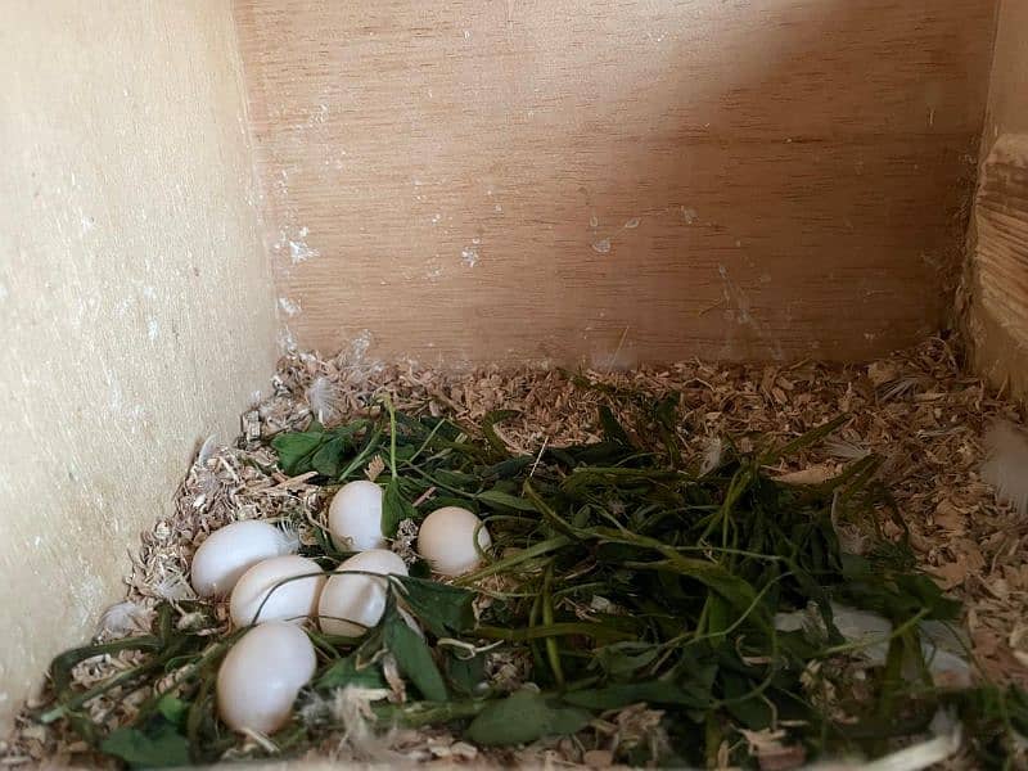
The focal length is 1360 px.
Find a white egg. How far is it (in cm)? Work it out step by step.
Position in the image: (264, 676)
Endpoints: (233, 729), (296, 626)
Apparent size = √((296 − 233)² + (729 − 626)²) = 121 px
Actual size ≈ 2.5 cm
Depth = focal length × actual size ÷ apparent size = 1360 × 2.5 ÷ 121 = 28.1 cm
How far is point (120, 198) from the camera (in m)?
0.33
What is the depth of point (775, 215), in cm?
39.5
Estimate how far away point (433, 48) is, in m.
0.39
